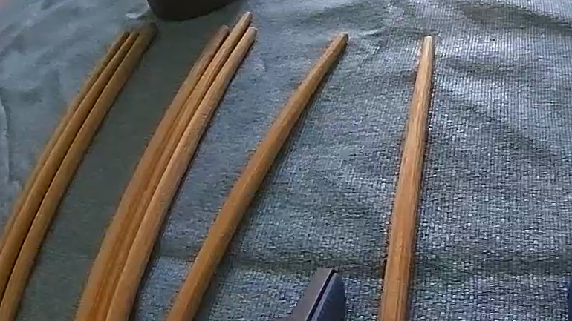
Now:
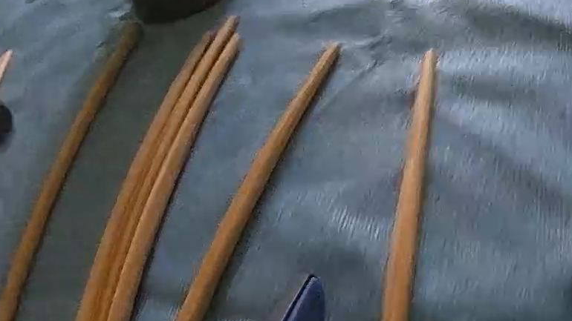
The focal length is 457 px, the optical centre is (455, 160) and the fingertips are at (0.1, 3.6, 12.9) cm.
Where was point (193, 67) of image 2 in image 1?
[212, 54]
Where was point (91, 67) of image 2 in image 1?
[108, 60]
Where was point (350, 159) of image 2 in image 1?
[357, 128]
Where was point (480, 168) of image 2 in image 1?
[475, 133]
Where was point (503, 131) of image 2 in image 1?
[495, 102]
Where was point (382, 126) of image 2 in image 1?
[386, 100]
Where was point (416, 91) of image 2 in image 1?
[417, 71]
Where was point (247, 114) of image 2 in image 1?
[261, 94]
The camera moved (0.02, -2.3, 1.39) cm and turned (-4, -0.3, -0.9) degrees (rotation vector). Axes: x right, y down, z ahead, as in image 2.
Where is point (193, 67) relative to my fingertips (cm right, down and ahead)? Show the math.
In image 1: (212, 54)
Lens distortion: noticeable, but triangulation still works here
With the camera's turn undone = (212, 54) rotated by (4, 0.3, 0.9) degrees = (212, 16)
Shift in y = 16 − 67 = -51 px
Pixels from centre = 16 − 160 = -144 px
Depth = (focal length × move down − pixels from centre × move ahead) ÷ shift = (457 × (-2.3) − (-144) × 1.39) ÷ (-51) = (-1051.1 − (-200.16)) ÷ (-51) = -850.94 ÷ (-51) = 16.7 cm
Right of the camera ≈ -11.0 cm
Down from the camera ≈ -3.9 cm
Offset = (right, down, depth) − fingertips = (-11.0, -3.9, 16.7) − (0.1, 3.6, 12.9) = (-11.1, -7.5, 3.8) cm
Between the fingers? no
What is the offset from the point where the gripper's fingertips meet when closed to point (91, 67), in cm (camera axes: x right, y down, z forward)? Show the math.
In image 1: (108, 60)
Lens distortion: noticeable, but triangulation still works here
With the camera's turn undone = (108, 60) rotated by (4, 0.3, 0.9) degrees = (107, 21)
Shift in y = 21 − 67 = -46 px
Pixels from centre = 21 − 160 = -139 px
Depth = (focal length × move down − pixels from centre × move ahead) ÷ shift = (457 × (-2.3) − (-139) × 1.39) ÷ (-46) = (-1051.1 − (-193.21)) ÷ (-46) = -857.89 ÷ (-46) = 18.6 cm
Right of the camera ≈ -19.8 cm
Down from the camera ≈ -5.0 cm
Offset = (right, down, depth) − fingertips = (-19.8, -5.0, 18.6) − (0.1, 3.6, 12.9) = (-19.9, -8.6, 5.7) cm
Between the fingers? no
